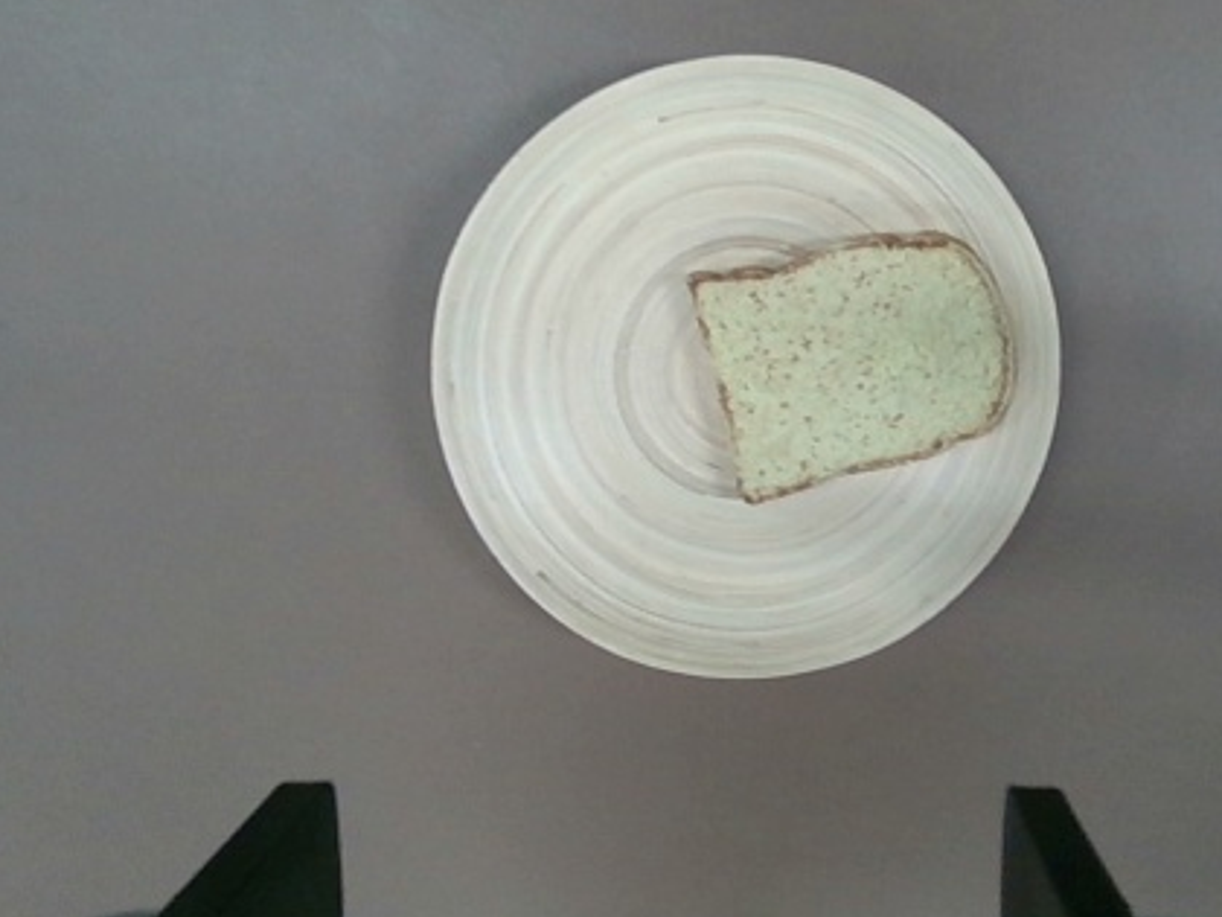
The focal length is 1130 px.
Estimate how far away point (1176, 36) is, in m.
0.56
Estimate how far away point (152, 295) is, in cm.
55.4
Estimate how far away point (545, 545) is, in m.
0.56
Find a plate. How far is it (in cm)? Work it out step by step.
Pixel: (580, 426)
Opposite edges: (434, 366), (1057, 366)
Size in the image = 1057 - 434 = 623 px
Real size ≈ 29.7 cm
Depth = focal length × real size / size in the image = 1130 × 29.7 / 623 = 53.9 cm
